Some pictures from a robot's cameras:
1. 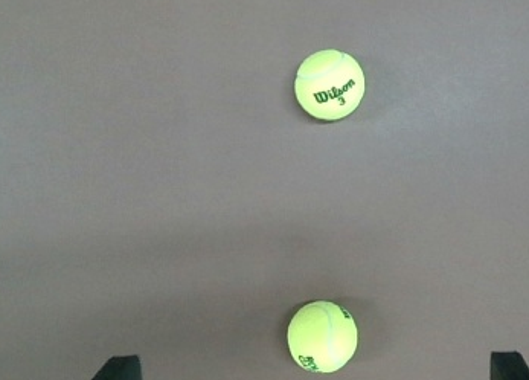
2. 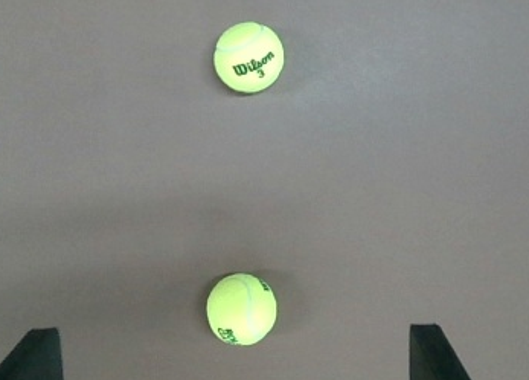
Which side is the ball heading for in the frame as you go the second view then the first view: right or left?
right

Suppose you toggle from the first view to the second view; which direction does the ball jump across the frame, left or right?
left

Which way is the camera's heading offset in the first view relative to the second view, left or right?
left

